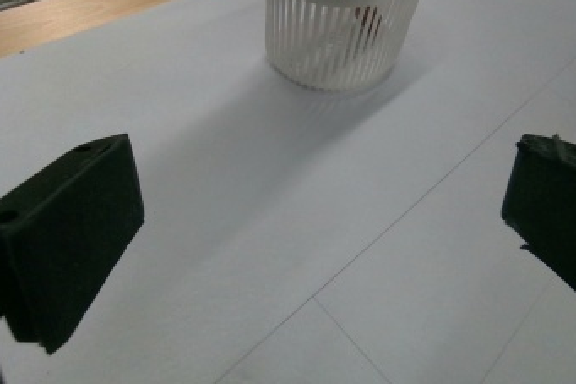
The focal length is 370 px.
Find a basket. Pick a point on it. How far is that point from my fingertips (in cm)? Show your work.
Where the fingertips would meet: at (315, 165), depth: about 10.8 cm
Basket: at (338, 29), depth: about 25.3 cm
Ahead = object depth - fingertip depth = 25.3 - 10.8 = 14.5 cm
Right of the fingertips: about 2.3 cm
Down from the fingertips: about -10.0 cm
Total distance = sqrt(ahead^2 + right^2 + down^2) = sqrt(14.5^2 + 2.3^2 + (-10.0)^2) = 17.8 cm
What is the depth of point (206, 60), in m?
0.32
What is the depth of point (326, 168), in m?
0.26
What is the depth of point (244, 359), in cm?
18.9
